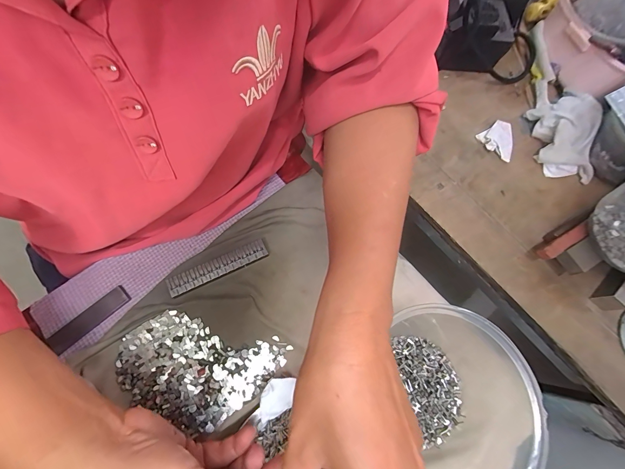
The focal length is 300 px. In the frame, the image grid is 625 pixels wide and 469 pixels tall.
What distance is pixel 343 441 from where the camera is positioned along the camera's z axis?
13.9cm

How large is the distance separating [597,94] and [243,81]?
1.273 ft

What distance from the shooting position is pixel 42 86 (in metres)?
0.155

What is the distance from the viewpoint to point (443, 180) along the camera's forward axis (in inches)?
13.03

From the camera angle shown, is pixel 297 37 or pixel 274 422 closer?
pixel 297 37

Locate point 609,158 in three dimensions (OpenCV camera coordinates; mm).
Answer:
(315, -81, 319)

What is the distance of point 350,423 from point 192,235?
9.47 inches

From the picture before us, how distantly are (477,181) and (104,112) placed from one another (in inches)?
13.47

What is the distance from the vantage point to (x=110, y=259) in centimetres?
30.0

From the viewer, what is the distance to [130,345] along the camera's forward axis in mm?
273

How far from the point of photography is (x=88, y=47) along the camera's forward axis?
0.147m

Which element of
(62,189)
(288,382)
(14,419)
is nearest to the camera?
(14,419)

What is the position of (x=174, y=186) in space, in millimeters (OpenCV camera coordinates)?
(-102, -36, 223)

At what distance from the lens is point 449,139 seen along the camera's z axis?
1.164ft

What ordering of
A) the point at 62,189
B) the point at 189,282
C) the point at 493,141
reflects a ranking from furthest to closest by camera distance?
the point at 493,141
the point at 189,282
the point at 62,189

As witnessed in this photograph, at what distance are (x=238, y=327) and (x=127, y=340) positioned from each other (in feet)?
0.327

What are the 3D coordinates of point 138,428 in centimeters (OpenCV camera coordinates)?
(-10.8, 12.0, 18.6)

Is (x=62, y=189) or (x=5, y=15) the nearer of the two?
(x=5, y=15)

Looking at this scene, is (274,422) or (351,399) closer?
(351,399)

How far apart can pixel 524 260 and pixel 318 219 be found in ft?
0.712

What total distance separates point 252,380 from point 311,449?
0.439 ft

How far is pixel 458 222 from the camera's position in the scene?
0.317 metres

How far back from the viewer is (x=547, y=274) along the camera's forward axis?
0.302m
